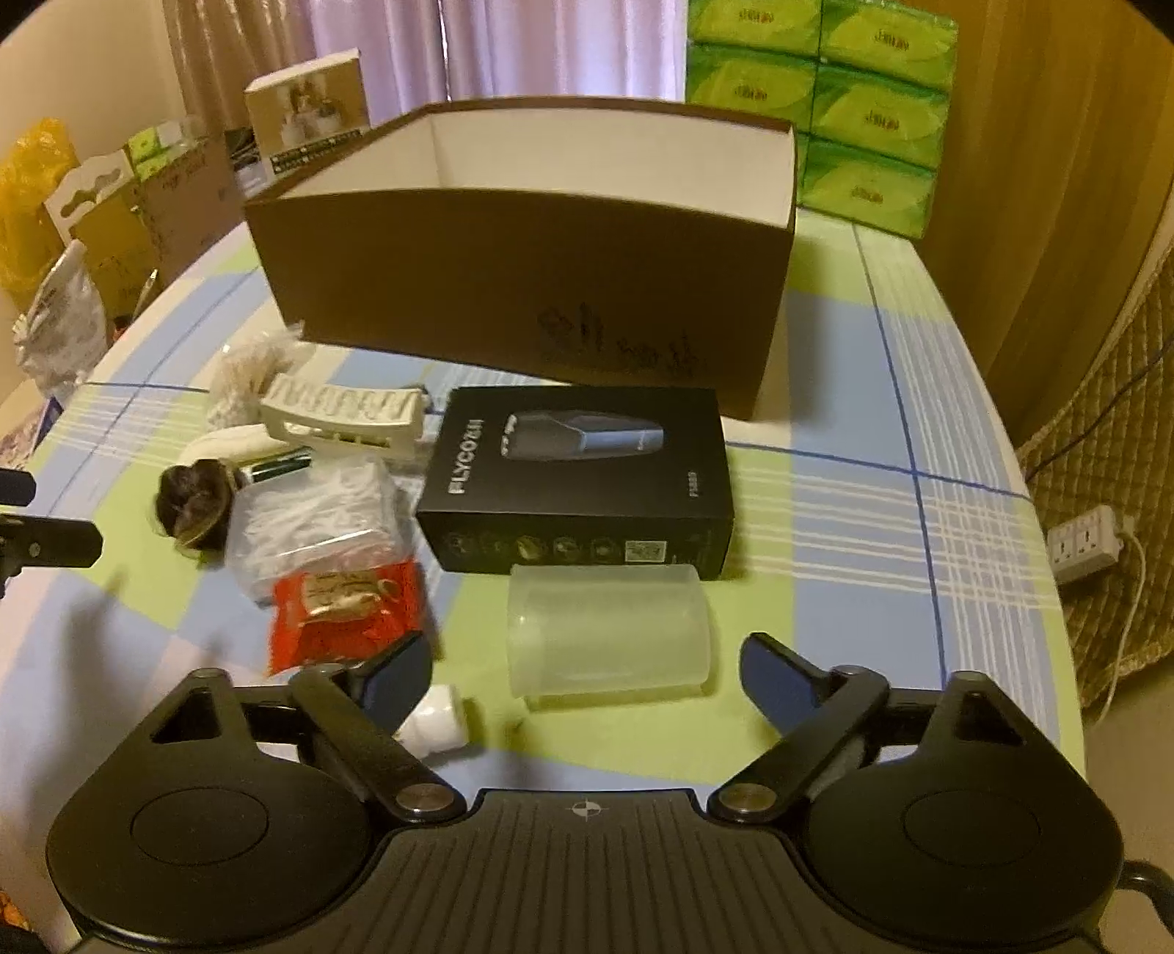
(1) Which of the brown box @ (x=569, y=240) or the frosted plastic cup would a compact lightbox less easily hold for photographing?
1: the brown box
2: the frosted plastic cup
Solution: 1
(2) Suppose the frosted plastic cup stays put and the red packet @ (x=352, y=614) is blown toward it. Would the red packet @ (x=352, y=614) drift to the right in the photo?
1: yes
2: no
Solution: 1
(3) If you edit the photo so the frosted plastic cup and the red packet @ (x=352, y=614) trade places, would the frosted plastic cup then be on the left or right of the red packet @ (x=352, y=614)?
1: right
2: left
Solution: 2
